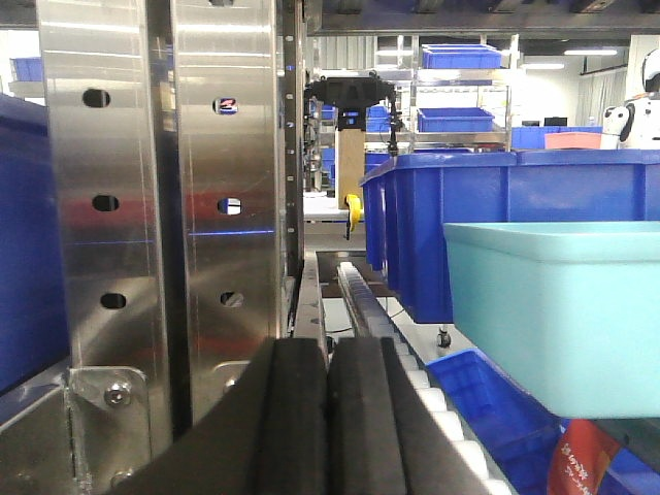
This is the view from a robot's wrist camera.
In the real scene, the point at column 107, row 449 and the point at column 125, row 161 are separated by 5.8 in, point to point.
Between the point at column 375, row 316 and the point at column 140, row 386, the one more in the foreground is the point at column 140, row 386.
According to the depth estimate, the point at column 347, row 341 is 4.1 in from the camera.
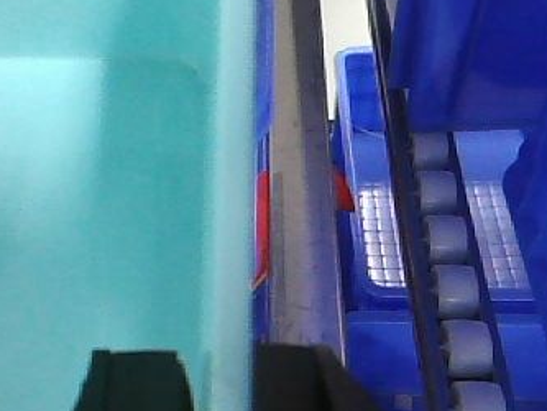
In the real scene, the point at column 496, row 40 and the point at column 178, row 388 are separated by 16.7 in, point to point.
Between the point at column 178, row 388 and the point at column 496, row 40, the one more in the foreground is the point at column 178, row 388.
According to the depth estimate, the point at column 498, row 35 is 19.0 in from the camera.
